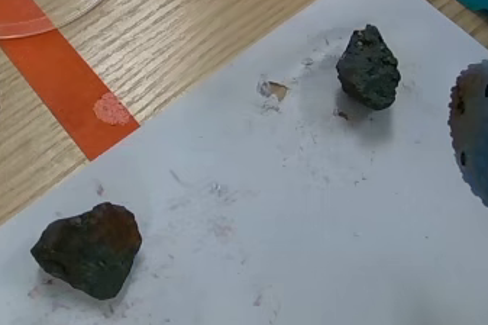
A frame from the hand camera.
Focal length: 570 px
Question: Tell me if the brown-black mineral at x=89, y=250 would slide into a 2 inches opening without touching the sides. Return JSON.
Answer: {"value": true}

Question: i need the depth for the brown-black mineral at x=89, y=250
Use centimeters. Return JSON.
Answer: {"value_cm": 14.8}

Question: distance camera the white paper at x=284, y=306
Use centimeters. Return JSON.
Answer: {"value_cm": 15.8}

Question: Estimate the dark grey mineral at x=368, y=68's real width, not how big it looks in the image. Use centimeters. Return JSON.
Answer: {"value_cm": 1.8}

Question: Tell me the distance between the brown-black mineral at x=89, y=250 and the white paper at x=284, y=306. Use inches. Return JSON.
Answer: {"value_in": 2.2}

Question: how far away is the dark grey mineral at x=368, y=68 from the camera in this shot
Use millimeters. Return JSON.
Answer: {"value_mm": 178}

